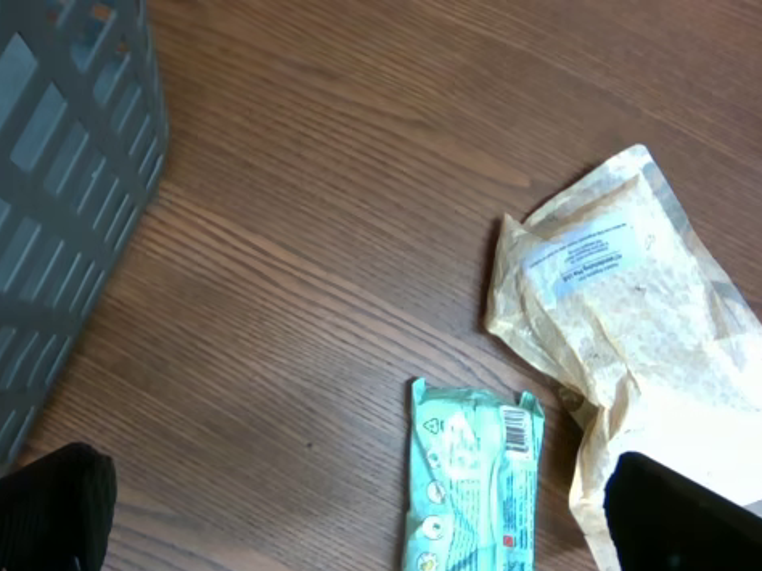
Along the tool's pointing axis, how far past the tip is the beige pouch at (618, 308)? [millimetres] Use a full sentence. Ignoring sideways offset, the beige pouch at (618, 308) is ahead of the fingertips along the approach axis by 186 millimetres.
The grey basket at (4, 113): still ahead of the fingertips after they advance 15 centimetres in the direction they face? No
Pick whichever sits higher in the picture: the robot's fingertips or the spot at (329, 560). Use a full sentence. The robot's fingertips are higher in the picture.
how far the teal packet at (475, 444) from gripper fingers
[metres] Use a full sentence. From the end effector fingertips to the teal packet at (475, 444) it is 0.216 metres.
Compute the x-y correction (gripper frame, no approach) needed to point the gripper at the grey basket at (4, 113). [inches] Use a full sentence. Move the gripper 3.7 inches to the left and 2.1 inches up.
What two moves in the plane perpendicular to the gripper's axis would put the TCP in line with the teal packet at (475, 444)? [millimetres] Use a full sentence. The gripper should go 68 millimetres to the right and 134 millimetres down.
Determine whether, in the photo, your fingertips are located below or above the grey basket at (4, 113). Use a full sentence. In the photo, the fingertips are below the grey basket at (4, 113).
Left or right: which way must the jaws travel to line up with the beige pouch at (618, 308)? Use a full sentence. The beige pouch at (618, 308) is positioned to the gripper's right.
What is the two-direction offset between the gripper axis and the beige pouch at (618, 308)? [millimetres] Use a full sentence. The gripper should go 147 millimetres to the right and 64 millimetres down.
